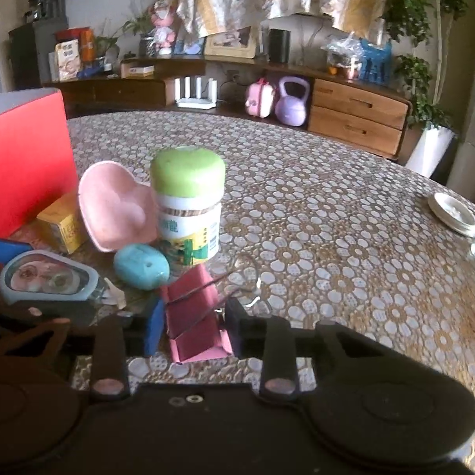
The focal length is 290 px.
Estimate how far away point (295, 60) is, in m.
1.458
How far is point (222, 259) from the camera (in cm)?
21.7
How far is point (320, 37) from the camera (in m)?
1.309
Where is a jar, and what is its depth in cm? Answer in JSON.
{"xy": [187, 176], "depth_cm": 15.6}
